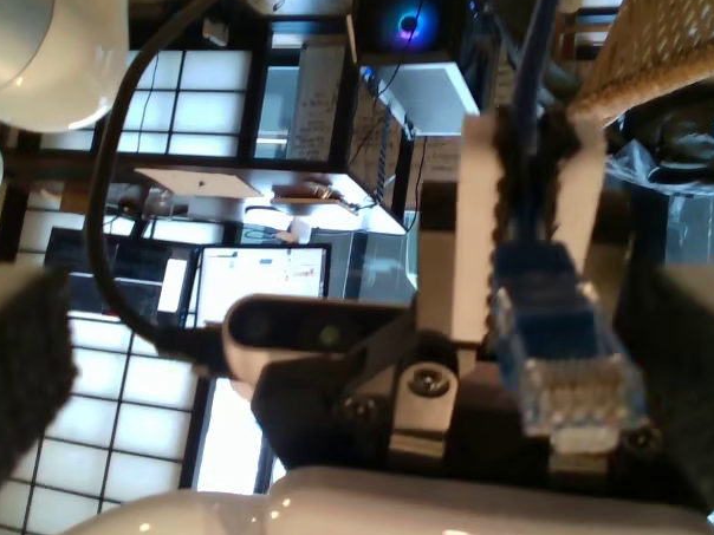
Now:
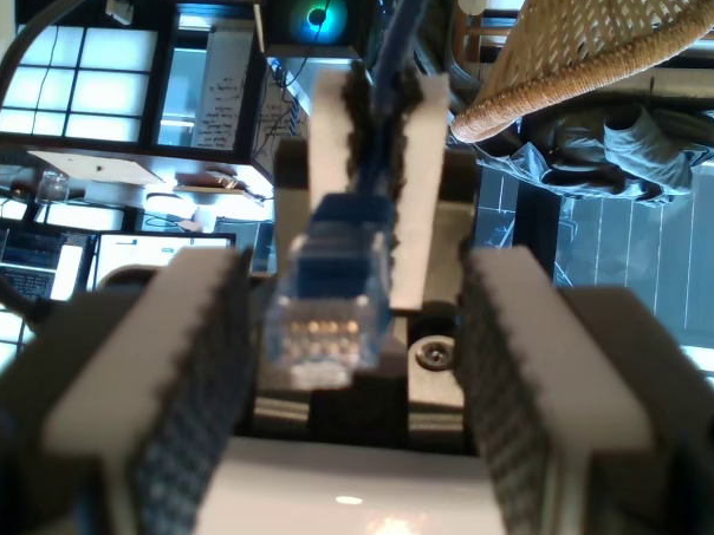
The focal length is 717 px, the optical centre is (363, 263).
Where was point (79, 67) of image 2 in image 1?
[180, 89]
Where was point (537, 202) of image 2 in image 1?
[642, 203]
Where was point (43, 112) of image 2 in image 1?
[146, 133]
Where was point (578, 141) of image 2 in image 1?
[688, 136]
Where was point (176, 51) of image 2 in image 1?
[270, 69]
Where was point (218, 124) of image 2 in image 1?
[311, 138]
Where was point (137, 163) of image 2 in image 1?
[237, 177]
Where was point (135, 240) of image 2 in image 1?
[235, 252]
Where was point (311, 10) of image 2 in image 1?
[402, 17]
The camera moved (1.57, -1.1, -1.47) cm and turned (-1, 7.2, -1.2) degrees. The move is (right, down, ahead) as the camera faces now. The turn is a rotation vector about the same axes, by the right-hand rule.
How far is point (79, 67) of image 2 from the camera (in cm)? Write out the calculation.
Same point in image 1: (180, 89)
Lens distortion: small
Without the rotation = (180, 89) rotated by (1, -7.2, 1.2) degrees = (83, 63)
Parallax in x = 83 - 79 = 4 px, too small to triangulate
Estimated depth ~ 248.9 cm
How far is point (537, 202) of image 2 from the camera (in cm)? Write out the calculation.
Same point in image 1: (642, 203)
Lens distortion: small
Without the rotation = (642, 203) rotated by (1, -7.2, 1.2) degrees = (544, 198)
Parallax in x = 544 - 537 = 7 px, too small to triangulate
Estimated depth ~ 278.9 cm
